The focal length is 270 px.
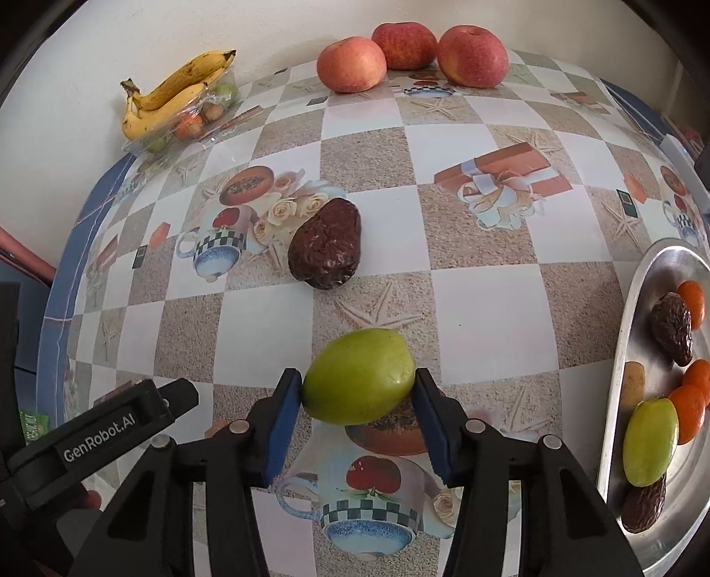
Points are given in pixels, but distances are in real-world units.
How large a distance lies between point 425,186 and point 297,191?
8.7cm

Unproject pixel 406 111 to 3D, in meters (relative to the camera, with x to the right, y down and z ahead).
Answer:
(0.044, -0.159, 0.180)

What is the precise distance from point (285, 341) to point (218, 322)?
5.2cm

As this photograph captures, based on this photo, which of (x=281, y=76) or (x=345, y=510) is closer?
(x=345, y=510)

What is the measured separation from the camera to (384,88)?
8.20 inches

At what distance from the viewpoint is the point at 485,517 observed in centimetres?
4.2

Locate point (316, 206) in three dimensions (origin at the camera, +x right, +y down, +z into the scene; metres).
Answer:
(-0.024, -0.064, 0.168)

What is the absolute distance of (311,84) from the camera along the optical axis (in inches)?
9.74

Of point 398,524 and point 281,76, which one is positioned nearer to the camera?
point 398,524

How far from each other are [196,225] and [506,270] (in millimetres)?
226

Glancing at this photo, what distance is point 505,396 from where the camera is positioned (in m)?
0.11

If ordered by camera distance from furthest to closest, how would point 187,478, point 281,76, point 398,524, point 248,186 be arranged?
point 281,76
point 248,186
point 398,524
point 187,478

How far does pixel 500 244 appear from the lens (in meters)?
0.14

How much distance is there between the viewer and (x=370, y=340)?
0.11 meters

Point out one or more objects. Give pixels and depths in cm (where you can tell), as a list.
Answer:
- green fruit (359, 377): 9.9 cm
- tabletop (483, 310): 12.6 cm
- metal tray (621, 381)

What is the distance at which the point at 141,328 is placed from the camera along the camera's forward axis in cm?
17.5

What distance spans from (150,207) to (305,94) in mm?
215

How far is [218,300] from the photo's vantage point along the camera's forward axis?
0.538ft
